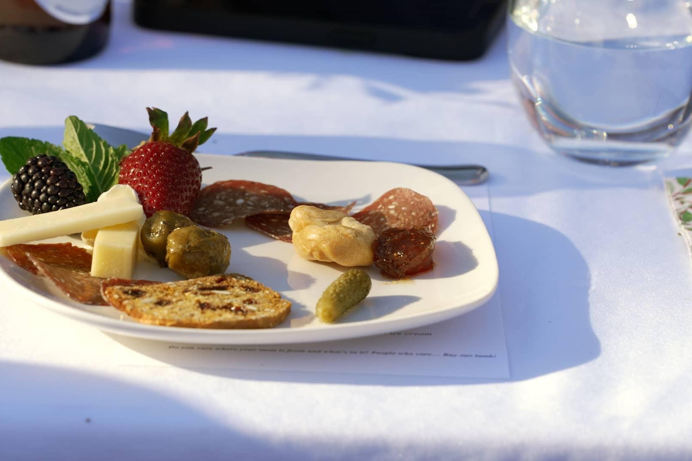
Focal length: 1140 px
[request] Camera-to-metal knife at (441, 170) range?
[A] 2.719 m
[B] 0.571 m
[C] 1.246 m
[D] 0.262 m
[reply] [B]
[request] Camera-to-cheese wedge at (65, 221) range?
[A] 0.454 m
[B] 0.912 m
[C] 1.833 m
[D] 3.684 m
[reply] [A]
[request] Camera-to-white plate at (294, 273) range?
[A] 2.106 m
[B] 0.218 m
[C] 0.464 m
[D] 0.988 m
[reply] [C]
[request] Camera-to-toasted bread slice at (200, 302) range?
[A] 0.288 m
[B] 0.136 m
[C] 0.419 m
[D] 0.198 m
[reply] [C]
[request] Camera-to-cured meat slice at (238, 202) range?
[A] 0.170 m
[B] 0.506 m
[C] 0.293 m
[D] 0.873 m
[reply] [B]
